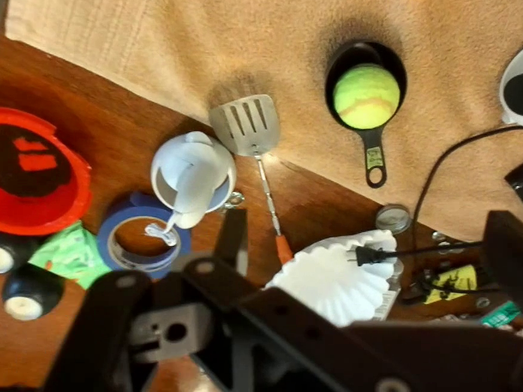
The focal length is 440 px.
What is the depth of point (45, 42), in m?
0.410
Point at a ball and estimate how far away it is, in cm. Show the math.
Pixel: (365, 92)
Endpoints: (338, 114), (394, 78)
Span in pixels = sqrt((394 - 338)^2 + (114 - 78)^2) = 67 px
Physical span ≈ 6.1 cm
Depth = focal length * physical span / span in pixels = 440 * 6.1 / 67 = 40.1 cm
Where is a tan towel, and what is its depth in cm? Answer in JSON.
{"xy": [203, 32], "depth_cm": 42.0}
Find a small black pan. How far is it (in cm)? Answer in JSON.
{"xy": [358, 51], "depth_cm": 42.3}
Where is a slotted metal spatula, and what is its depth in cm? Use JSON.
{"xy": [243, 120], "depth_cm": 45.1}
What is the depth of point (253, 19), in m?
0.418
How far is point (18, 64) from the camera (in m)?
0.421
